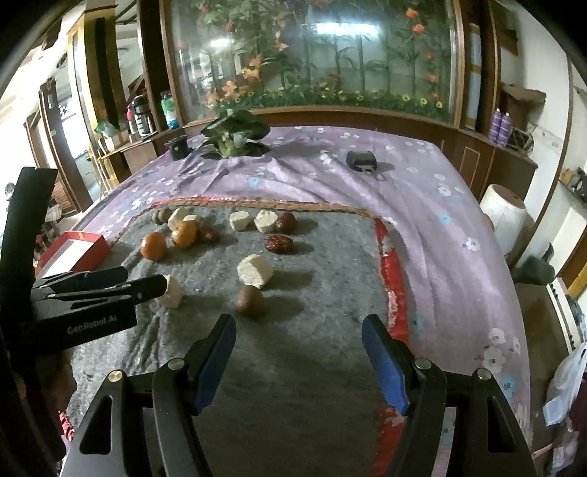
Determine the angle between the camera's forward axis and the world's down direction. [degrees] 49 deg
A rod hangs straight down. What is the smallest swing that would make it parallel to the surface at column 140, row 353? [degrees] 84 deg
